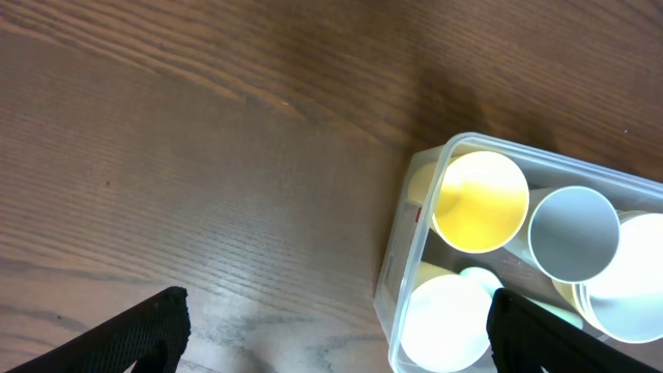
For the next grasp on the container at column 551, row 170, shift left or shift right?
Right.
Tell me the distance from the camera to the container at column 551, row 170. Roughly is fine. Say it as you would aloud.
Twenty-six centimetres.
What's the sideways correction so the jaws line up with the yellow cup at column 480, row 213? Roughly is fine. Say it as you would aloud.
Right thirteen centimetres.
